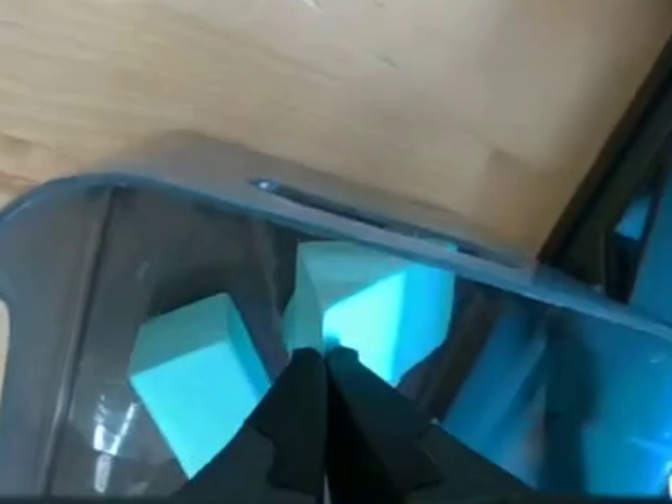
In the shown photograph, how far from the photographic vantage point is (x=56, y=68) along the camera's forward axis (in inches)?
5.90

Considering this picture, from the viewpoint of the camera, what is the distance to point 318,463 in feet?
0.20

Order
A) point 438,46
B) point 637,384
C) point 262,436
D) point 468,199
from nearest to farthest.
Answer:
1. point 262,436
2. point 637,384
3. point 438,46
4. point 468,199

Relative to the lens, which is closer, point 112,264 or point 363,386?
point 363,386

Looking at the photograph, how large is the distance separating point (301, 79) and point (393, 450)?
0.399 ft

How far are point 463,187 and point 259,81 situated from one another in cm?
7.2

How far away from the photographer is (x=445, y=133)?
17.6cm

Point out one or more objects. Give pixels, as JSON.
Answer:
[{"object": "clear smoky plastic bin", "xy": [46, 311]}]

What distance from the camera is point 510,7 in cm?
16.5

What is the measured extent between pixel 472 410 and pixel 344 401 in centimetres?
11.8

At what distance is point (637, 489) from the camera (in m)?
0.14

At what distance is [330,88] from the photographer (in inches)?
6.51

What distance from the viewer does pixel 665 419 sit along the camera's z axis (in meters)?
0.14

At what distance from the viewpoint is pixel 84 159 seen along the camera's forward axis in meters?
0.16

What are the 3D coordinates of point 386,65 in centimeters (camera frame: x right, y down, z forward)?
(1.4, -5.3, 16.5)

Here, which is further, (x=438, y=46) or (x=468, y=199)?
(x=468, y=199)

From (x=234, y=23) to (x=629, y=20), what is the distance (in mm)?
112

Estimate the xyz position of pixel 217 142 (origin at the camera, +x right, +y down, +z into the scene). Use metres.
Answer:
(-0.035, -0.032, 0.163)
